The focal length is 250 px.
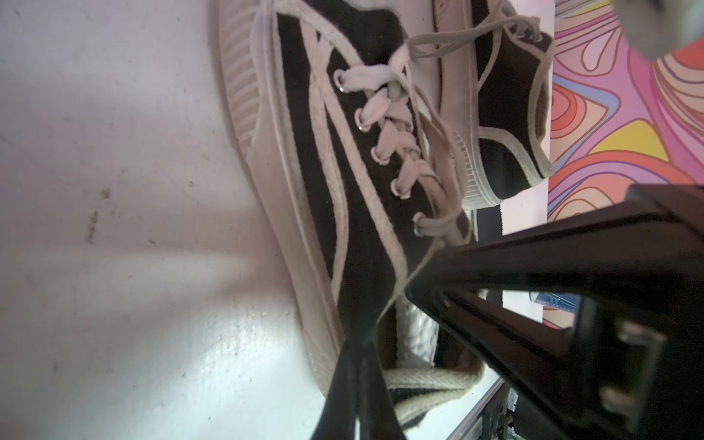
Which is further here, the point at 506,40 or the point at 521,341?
the point at 506,40

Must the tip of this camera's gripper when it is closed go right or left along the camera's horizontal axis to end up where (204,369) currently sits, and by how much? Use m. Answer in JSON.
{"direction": "left", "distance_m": 0.065}

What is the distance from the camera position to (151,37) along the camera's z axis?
3.53 inches

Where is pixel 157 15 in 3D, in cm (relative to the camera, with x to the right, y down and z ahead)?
(-7.2, -6.9, 9.0)

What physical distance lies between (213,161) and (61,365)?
0.080m

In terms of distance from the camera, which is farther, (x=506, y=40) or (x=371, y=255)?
(x=506, y=40)

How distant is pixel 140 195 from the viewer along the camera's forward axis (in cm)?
9.0

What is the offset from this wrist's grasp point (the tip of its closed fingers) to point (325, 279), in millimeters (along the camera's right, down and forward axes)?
(-11, -27, 1)

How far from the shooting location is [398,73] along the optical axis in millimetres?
101

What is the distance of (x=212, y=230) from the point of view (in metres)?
0.107

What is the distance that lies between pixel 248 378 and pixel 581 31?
89.2 cm

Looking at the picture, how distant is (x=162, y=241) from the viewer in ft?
0.313

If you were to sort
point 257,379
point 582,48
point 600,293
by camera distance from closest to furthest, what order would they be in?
point 600,293, point 257,379, point 582,48

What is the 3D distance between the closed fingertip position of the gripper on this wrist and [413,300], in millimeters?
36

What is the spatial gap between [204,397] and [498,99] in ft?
0.808

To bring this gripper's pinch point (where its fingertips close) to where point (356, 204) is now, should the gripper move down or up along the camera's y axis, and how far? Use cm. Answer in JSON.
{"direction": "up", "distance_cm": 5.5}

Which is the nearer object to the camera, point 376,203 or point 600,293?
point 600,293

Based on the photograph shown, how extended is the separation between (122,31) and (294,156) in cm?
7.0

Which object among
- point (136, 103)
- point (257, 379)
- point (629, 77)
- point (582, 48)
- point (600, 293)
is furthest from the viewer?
point (582, 48)

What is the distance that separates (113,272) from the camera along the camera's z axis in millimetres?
87

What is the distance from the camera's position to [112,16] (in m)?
0.083

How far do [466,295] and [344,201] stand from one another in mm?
68

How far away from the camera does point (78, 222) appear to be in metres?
0.080

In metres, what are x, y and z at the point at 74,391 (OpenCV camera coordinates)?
(-0.092, 0.055, 0.081)

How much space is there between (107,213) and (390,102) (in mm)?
112

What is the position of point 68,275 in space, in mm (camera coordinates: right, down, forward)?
(-92, 18, 80)

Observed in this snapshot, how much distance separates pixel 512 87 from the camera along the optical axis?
178mm
